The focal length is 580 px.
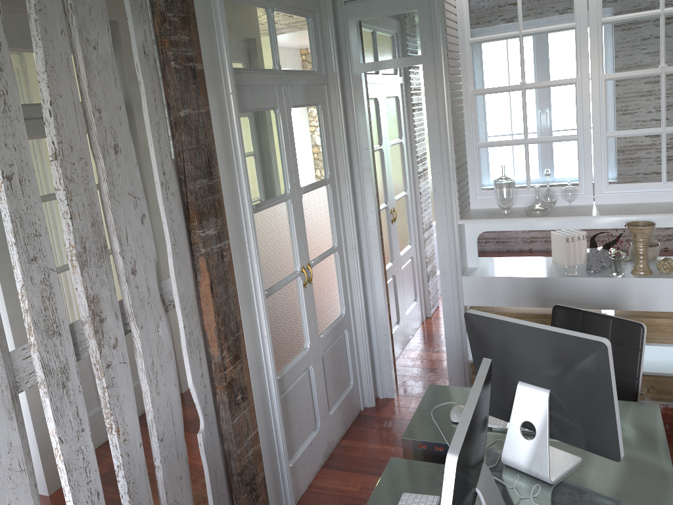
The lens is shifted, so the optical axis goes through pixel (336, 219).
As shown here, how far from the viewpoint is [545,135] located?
352 centimetres

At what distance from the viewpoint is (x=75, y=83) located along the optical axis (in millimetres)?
1757

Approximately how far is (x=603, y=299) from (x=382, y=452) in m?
1.51

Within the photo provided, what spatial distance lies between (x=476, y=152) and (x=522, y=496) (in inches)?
91.6

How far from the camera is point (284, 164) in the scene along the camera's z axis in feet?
9.72

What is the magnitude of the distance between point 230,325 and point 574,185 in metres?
2.27

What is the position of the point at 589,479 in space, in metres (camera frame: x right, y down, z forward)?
(0.78, 0.80, 1.79)

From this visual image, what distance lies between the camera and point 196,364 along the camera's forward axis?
2.25 metres

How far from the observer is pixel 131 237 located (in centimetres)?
195

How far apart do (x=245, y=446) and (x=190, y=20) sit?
5.72ft

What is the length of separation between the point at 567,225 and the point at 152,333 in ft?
8.08

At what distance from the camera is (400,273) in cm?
464

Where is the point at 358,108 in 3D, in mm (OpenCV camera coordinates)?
(135, -683, 3559)

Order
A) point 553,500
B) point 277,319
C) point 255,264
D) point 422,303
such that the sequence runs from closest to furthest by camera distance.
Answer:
point 553,500 < point 255,264 < point 277,319 < point 422,303

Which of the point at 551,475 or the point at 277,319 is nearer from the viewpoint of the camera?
the point at 551,475

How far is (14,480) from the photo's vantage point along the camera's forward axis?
1.53 metres

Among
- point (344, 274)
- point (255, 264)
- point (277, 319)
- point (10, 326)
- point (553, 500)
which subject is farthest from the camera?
point (344, 274)

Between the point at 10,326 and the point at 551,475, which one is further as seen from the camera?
the point at 10,326

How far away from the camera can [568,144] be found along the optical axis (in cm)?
348

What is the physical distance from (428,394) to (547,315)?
4.33ft

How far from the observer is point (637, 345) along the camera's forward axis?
2.43m

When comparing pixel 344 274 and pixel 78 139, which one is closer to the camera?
pixel 78 139

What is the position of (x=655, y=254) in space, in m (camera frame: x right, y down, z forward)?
(1.84, 0.20, 3.35)
